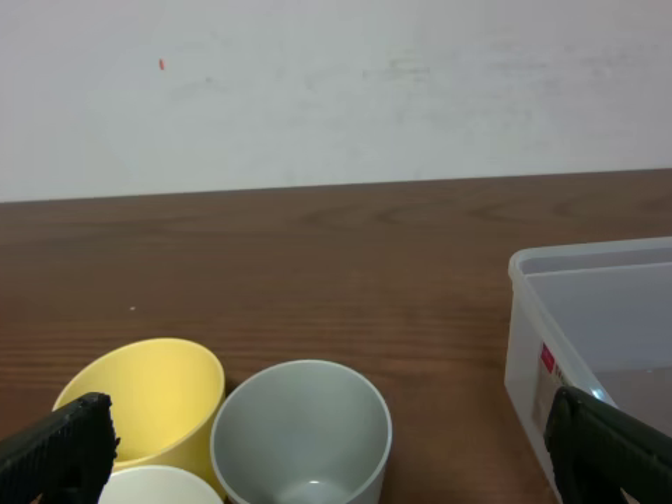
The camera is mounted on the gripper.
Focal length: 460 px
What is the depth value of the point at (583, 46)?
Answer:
The point at (583, 46) lies at roughly 20.2 inches from the camera.
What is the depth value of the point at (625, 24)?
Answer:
The point at (625, 24) lies at roughly 19.8 inches from the camera.
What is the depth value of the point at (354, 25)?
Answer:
The point at (354, 25) lies at roughly 19.3 inches from the camera.
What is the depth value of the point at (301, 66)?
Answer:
The point at (301, 66) lies at roughly 20.1 inches from the camera.
